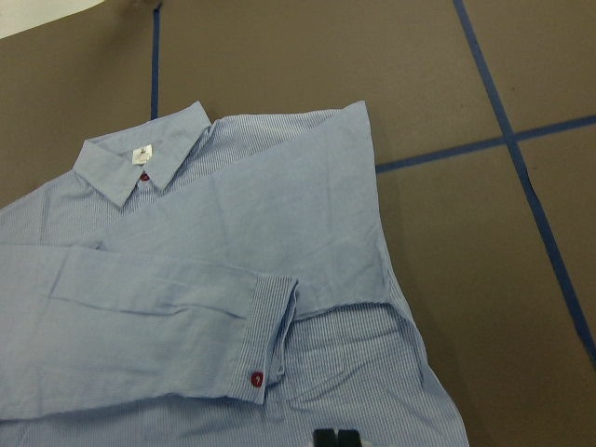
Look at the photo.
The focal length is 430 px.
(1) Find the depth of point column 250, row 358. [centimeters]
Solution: 40.8cm
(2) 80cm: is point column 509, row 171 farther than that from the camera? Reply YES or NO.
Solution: NO
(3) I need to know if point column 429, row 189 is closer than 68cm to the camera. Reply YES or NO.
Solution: YES
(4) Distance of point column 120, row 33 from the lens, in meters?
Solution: 0.643m
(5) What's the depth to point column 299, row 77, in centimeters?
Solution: 52.8cm
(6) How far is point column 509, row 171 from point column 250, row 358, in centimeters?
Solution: 30.8cm
